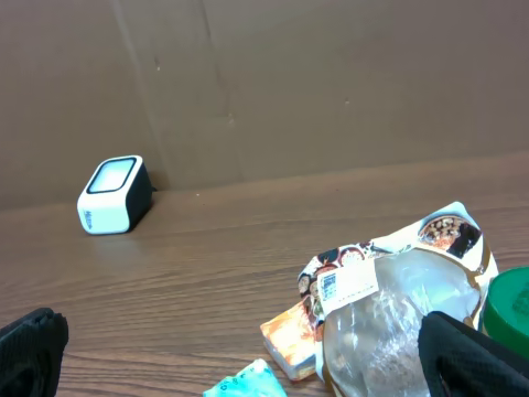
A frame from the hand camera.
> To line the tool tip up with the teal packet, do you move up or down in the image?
I'd say down.
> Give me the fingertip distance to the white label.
Roughly 18.8cm.
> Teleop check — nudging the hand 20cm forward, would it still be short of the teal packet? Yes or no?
No
